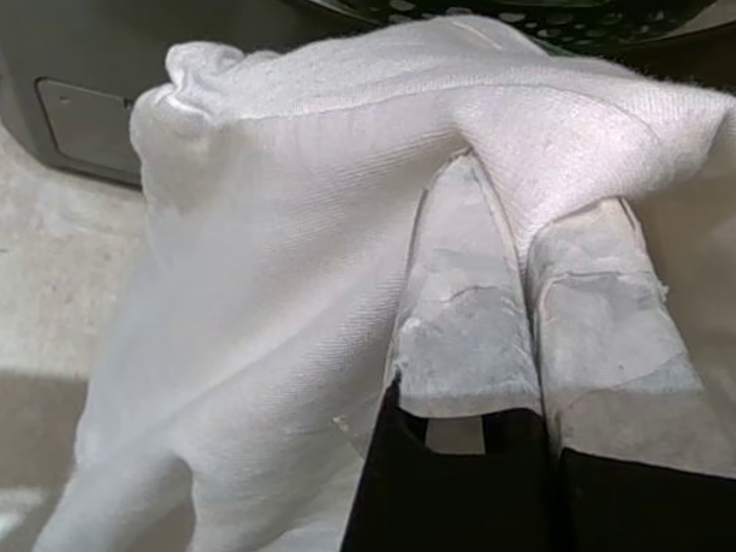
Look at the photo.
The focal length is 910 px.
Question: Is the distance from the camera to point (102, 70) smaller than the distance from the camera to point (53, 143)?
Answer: yes

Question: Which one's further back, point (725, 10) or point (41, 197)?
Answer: point (41, 197)

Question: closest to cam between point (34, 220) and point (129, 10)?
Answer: point (129, 10)

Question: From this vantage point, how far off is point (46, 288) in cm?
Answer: 78.8 cm

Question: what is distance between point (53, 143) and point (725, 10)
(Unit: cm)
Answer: 54.2 cm

